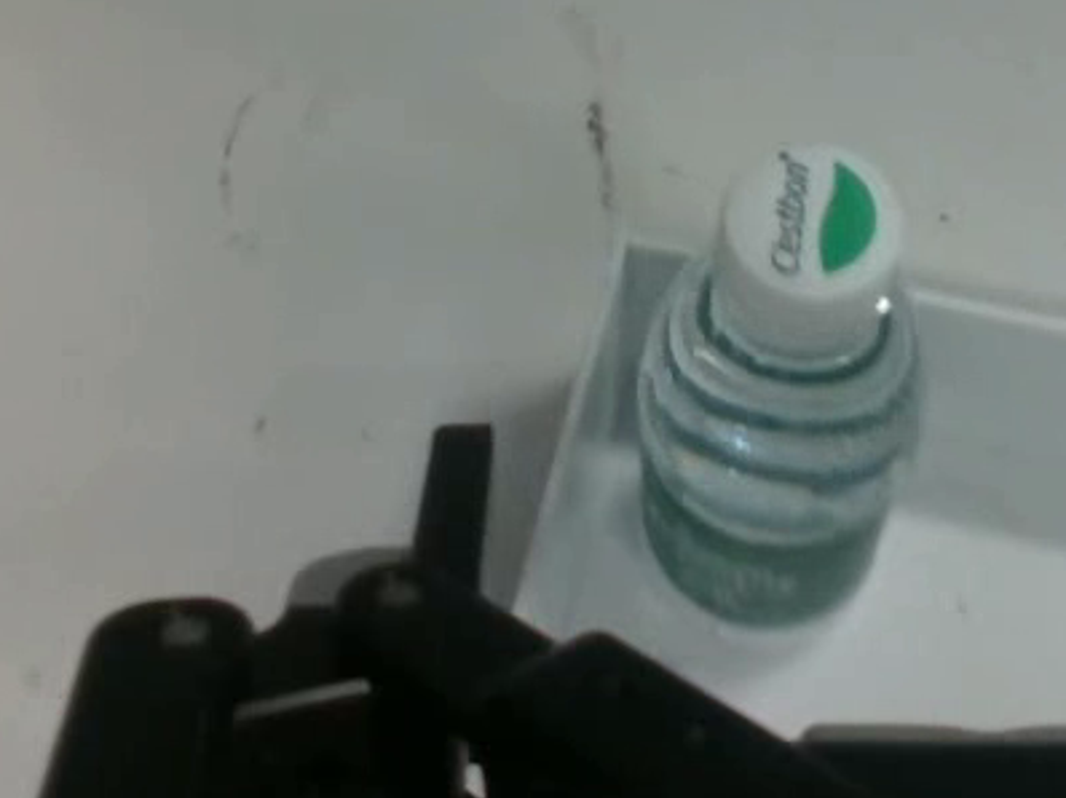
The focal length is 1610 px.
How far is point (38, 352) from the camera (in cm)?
48.6
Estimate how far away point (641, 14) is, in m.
0.54
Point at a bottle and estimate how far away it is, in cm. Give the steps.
Location: (780, 378)
Endpoints: (638, 386), (917, 386)
Size in pixels = 917 - 638 = 279 px
Actual size ≈ 5.6 cm
Depth = focal length × actual size / size in pixels = 1610 × 5.6 / 279 = 32.3 cm
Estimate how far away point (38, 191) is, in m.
0.52
